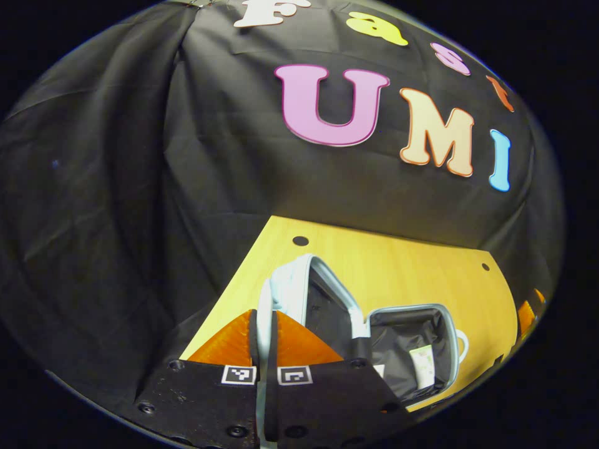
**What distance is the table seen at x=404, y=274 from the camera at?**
0.541 m

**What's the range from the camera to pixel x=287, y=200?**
0.708 m

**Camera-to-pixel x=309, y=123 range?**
0.516 m

